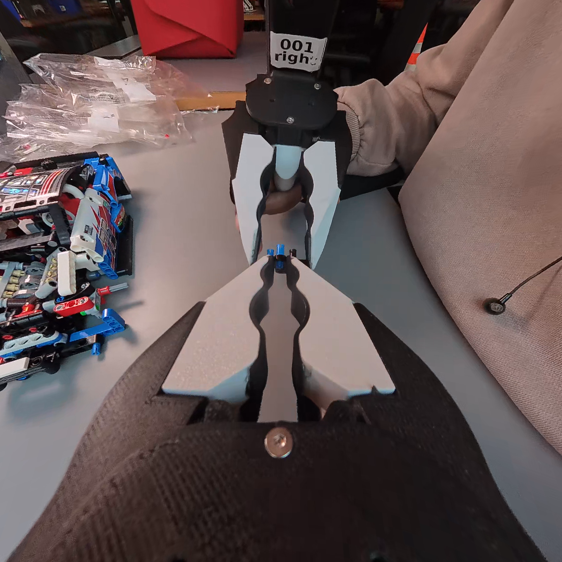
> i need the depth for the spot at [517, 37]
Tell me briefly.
The camera sees the spot at [517, 37] at a depth of 18.2 centimeters.
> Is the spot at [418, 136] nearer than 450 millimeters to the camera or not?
yes
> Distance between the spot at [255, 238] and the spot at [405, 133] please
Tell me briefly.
Between the spot at [255, 238] and the spot at [405, 133], the distance is 27.4 centimeters.
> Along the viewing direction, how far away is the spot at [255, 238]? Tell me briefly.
In camera coordinates, the spot at [255, 238] has a depth of 16.2 centimeters.
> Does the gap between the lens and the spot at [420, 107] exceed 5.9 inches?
yes
